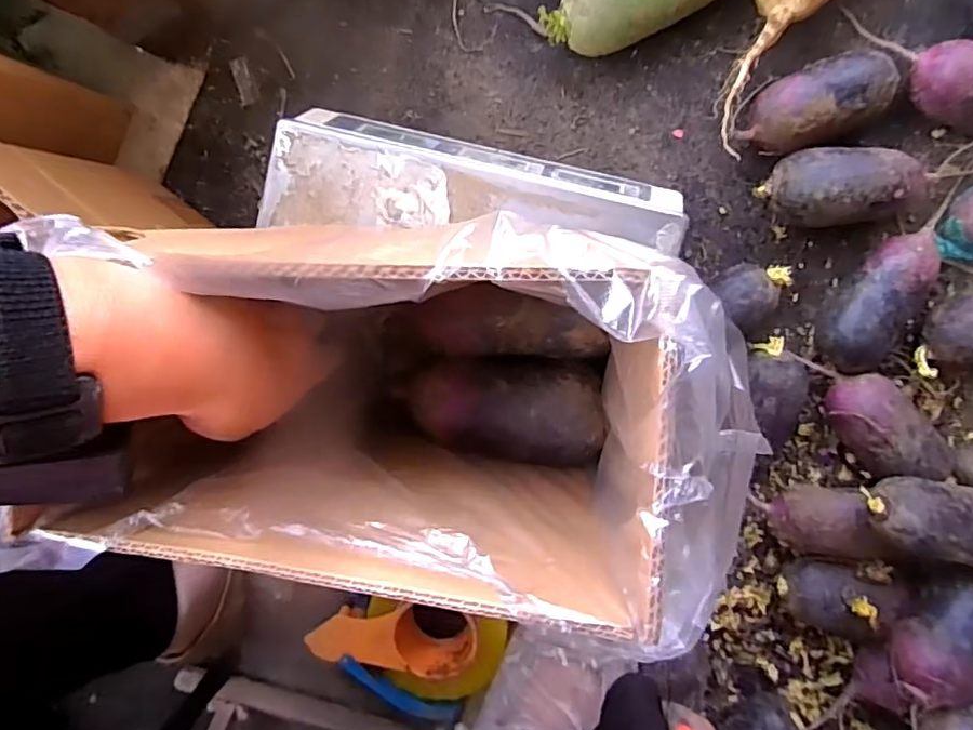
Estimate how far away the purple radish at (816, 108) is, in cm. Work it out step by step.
Edges: (733, 141), (899, 67)
Actual span: about 15.2 cm
Span in pixels = sqrt((899 - 733)^2 + (141 - 67)^2) = 182 px
Focal length: about 610 px
Distance from the camera = focal length * actual span / span in pixels = 610 * 15.2 / 182 = 50.9 cm
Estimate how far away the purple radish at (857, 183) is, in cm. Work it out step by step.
Edges: (766, 195), (929, 174)
Actual span: about 13.8 cm
Span in pixels = sqrt((929 - 766)^2 + (195 - 174)^2) = 164 px
Distance from the camera = focal length * actual span / span in pixels = 610 * 13.8 / 164 = 51.3 cm
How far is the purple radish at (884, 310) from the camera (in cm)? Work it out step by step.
Edges: (936, 237), (825, 363)
Actual span: about 14.2 cm
Span in pixels = sqrt((936 - 825)^2 + (363 - 237)^2) = 168 px
Distance from the camera = focal length * actual span / span in pixels = 610 * 14.2 / 168 = 51.6 cm
